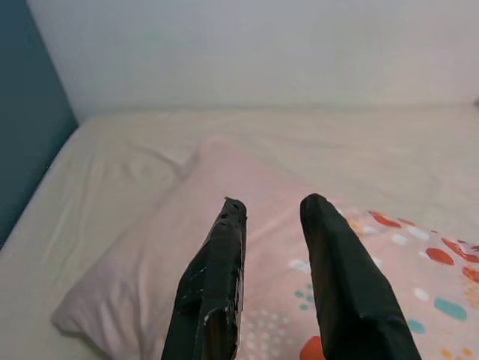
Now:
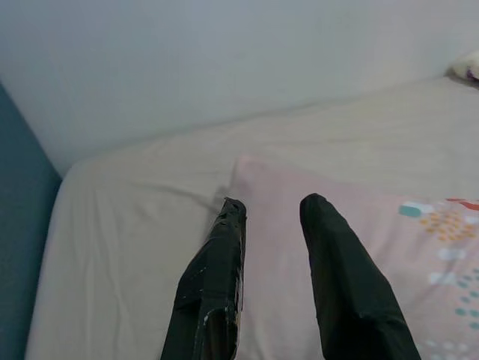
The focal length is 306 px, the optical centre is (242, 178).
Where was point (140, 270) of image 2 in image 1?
[106, 212]
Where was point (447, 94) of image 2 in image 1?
[466, 124]
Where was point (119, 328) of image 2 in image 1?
[72, 250]
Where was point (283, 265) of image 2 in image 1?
[180, 221]
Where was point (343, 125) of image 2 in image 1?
[340, 133]
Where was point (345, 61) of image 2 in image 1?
[360, 72]
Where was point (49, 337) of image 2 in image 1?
[21, 243]
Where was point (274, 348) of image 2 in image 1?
[144, 279]
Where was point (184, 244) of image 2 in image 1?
[148, 201]
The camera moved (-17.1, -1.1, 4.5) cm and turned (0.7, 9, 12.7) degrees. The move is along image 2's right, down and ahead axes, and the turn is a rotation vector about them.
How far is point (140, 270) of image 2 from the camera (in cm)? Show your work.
Match in image 1: (106, 212)
Lens distortion: small
With the camera's turn undone = (106, 212) rotated by (-0.7, -9, -12.7) degrees = (56, 256)
Parallax in x = 56 − 140 = -84 px
Pixels from centre = 56 − 242 = -186 px
Depth = (focal length × move right − pixels from centre × move ahead) / parallax = (306 × (-17.1) − (-186) × 4.5) / (-84) = (-5232.6 − (-837)) / (-84) = -4395.6 / (-84) = 52.3 cm
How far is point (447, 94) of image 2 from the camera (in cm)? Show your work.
Match in image 1: (466, 124)
Lens distortion: small
With the camera's turn undone = (466, 124) rotated by (-0.7, -9, -12.7) degrees = (384, 94)
Parallax in x = 384 − 447 = -63 px
Pixels from centre = 384 − 242 = 142 px
Depth = (focal length × move right − pixels from centre × move ahead) / parallax = (306 × (-17.1) − 142 × 4.5) / (-63) = (-5232.6 − 639) / (-63) = -5871.6 / (-63) = 93.2 cm
